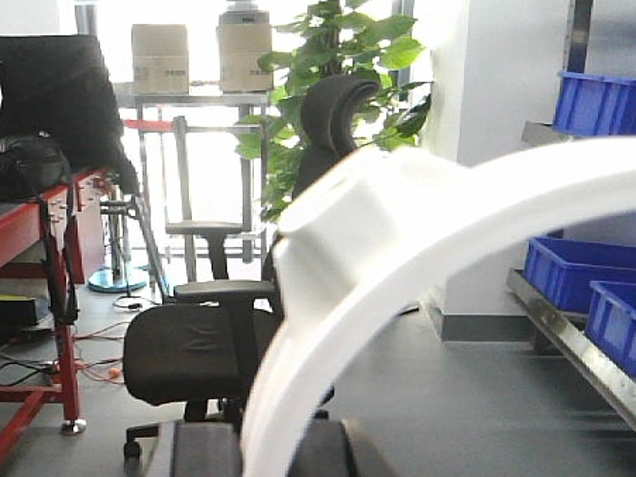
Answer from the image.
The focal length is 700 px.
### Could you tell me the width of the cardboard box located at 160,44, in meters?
0.232 m

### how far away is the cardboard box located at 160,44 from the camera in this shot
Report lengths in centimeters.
293.3 cm

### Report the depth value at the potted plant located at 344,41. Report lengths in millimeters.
2861 mm

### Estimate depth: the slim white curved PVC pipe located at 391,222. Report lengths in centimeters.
8.5 cm

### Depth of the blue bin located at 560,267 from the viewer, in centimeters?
212.7 cm

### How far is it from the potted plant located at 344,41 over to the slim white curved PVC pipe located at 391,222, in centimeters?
296.4 cm

